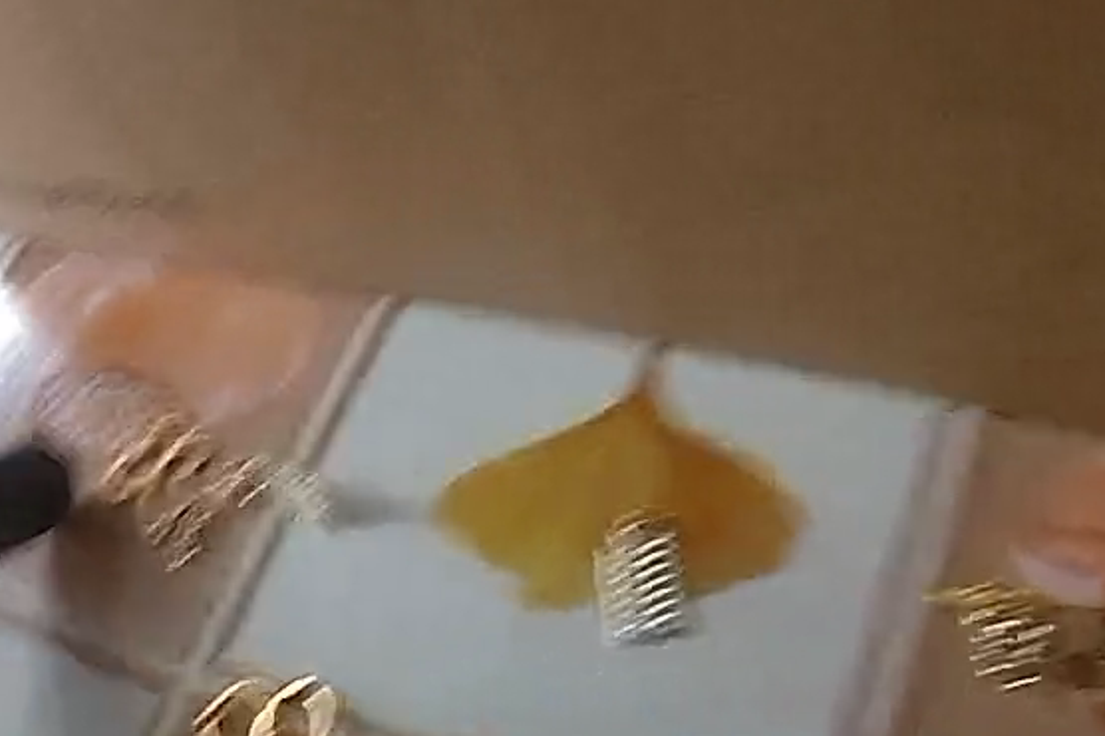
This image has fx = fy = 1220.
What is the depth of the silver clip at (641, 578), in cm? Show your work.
Actual size: about 1.8 cm
Endpoints: (641, 518), (641, 641)
Size in the image = 641 - 518 = 123 px
Depth = focal length * actual size / size in the image = 1220 * 1.8 / 123 = 17.9 cm
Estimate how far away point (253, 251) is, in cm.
19.8
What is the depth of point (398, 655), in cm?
17.0
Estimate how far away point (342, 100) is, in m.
0.149
